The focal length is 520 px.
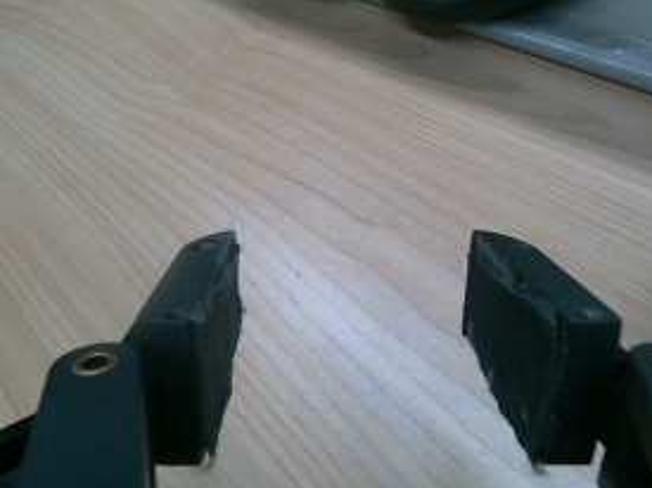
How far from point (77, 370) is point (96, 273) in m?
0.15

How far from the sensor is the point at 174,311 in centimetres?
7.3

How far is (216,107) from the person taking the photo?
256mm

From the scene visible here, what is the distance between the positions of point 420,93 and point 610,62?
0.08m

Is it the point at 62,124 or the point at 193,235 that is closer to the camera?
the point at 193,235

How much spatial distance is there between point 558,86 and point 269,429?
185mm

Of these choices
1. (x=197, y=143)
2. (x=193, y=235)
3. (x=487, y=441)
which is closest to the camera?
(x=487, y=441)

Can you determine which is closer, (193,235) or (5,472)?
(5,472)

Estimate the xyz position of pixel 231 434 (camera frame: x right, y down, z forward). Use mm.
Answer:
(-30, 60, 161)

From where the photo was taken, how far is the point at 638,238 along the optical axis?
17.7cm

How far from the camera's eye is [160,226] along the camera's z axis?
0.22 meters

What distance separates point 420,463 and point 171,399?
9.9cm

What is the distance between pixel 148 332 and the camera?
0.07 meters

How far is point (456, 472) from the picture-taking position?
14.5 centimetres

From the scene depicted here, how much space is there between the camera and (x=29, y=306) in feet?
0.67

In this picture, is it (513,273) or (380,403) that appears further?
(380,403)

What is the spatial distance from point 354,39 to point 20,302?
0.20 m

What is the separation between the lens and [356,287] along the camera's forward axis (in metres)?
0.18

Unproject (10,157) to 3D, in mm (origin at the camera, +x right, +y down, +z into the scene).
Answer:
(-164, -45, 262)

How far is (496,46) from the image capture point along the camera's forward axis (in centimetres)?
24.7

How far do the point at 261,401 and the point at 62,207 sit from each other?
0.458 ft

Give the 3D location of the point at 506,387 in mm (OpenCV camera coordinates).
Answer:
(30, 24, 88)

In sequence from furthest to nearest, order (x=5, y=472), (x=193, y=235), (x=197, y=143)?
(x=197, y=143)
(x=193, y=235)
(x=5, y=472)
